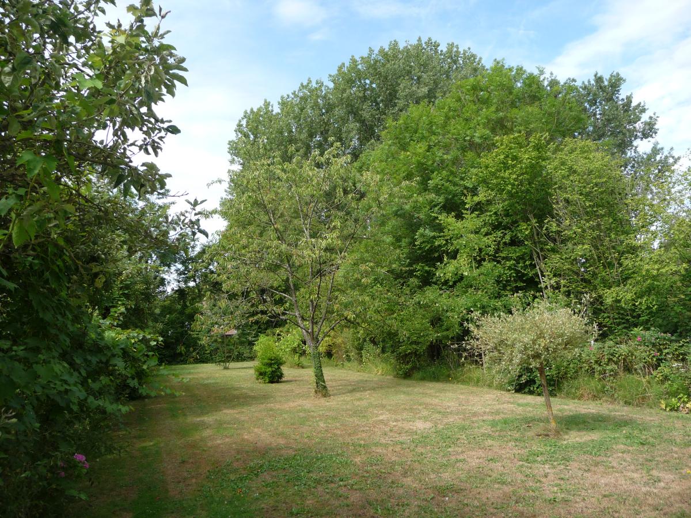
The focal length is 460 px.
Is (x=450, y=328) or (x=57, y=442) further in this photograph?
(x=450, y=328)

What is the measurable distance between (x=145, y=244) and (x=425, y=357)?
14.8 m

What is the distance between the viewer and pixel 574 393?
434 inches

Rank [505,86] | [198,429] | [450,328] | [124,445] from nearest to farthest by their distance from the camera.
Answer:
[124,445] → [198,429] → [450,328] → [505,86]

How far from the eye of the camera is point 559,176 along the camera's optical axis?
1327 centimetres

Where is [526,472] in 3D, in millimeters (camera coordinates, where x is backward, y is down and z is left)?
(-5629, 2643, -2230)

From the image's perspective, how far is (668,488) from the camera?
4.97m

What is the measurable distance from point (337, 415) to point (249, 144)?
52.0 feet

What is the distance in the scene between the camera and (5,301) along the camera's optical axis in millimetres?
2963

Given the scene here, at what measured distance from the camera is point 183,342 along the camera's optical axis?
31.5 metres

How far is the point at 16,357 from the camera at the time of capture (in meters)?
2.62

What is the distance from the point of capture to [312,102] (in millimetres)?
26828

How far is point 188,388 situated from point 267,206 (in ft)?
25.6

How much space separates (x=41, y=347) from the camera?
2.68 metres

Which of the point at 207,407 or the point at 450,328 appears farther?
the point at 450,328

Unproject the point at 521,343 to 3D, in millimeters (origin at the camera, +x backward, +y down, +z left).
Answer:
(-7211, 1344, -2784)

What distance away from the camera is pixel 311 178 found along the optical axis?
40.3 feet

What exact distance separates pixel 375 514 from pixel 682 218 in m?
9.62

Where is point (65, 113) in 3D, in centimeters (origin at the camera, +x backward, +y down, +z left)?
(-226, -73, 139)

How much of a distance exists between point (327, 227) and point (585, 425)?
7.71 m

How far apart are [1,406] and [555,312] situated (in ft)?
24.5

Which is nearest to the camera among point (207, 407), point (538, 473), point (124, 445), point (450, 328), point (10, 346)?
point (10, 346)

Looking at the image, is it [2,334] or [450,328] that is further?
[450,328]
